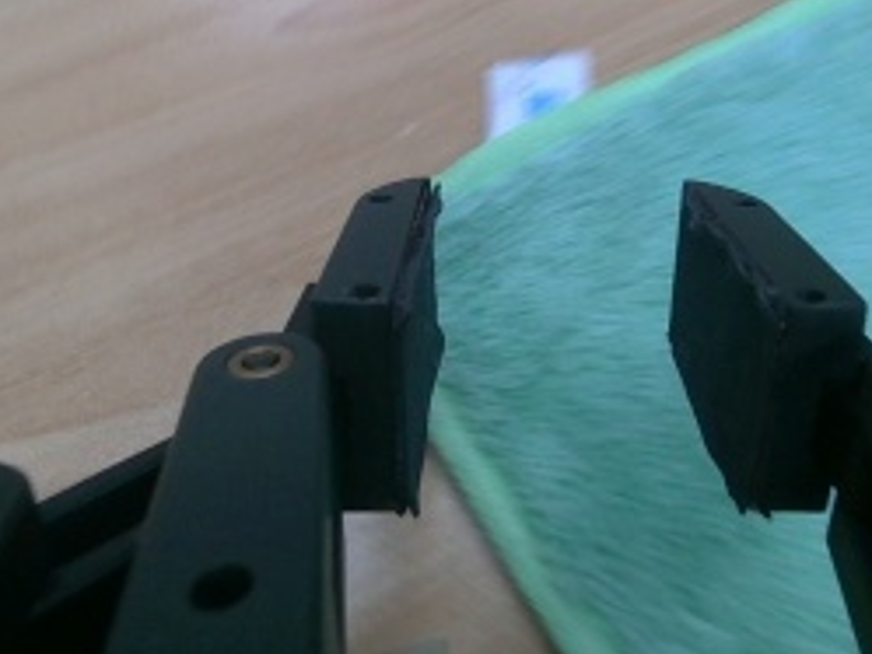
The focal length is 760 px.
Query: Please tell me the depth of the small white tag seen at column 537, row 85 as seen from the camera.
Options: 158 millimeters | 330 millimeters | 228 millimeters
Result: 158 millimeters
